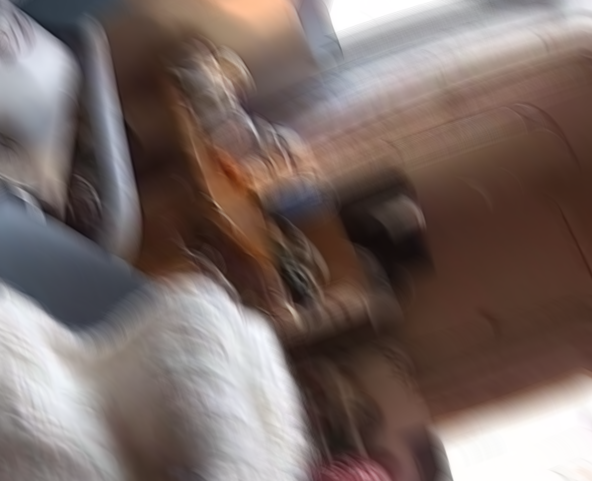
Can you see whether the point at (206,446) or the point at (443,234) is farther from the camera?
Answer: the point at (443,234)
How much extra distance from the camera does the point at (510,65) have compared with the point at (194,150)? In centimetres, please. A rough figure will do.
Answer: 35 centimeters
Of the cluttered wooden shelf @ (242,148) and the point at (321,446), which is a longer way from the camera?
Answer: the point at (321,446)
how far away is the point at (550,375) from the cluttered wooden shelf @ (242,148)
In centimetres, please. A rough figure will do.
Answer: 233 centimeters
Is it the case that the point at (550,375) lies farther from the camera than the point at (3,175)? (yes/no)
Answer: yes
